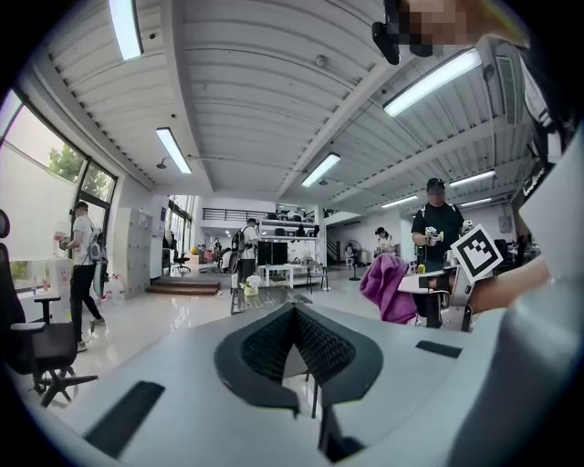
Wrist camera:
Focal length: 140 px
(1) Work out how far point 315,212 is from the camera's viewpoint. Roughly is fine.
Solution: It's about 488 cm away.
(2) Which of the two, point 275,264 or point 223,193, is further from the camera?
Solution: Looks like point 223,193.
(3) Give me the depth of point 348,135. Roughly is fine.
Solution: Approximately 192 cm.
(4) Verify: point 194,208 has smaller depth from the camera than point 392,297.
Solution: No
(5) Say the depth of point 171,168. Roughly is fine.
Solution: 250 cm.
